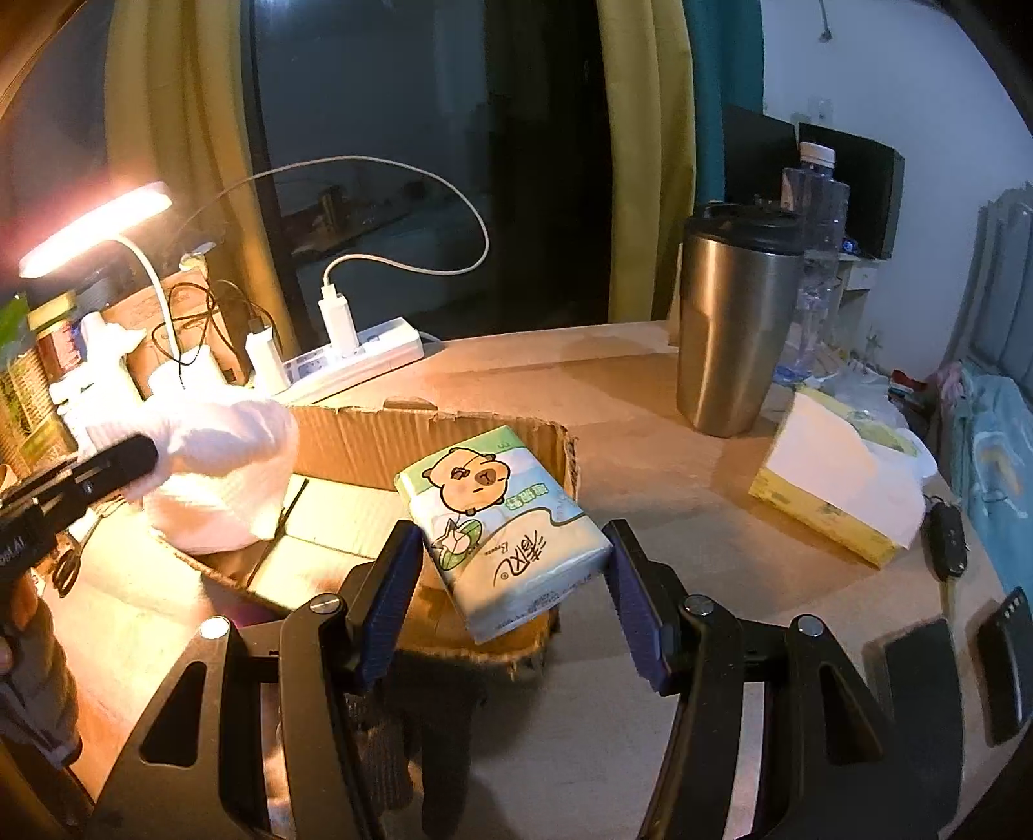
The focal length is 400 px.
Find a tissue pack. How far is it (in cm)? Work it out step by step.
Position in the image: (511, 543)
Endpoints: (434, 560), (564, 492)
Size in pixels = sqrt((564 - 434)^2 + (560 - 492)^2) = 147 px
True size: about 4.3 cm
Distance from the camera = focal length * true size / size in pixels = 400 * 4.3 / 147 = 11.7 cm
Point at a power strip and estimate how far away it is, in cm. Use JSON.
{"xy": [388, 345], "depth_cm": 40.0}
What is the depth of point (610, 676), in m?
0.16
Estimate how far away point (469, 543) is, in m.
0.11
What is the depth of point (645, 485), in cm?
25.7
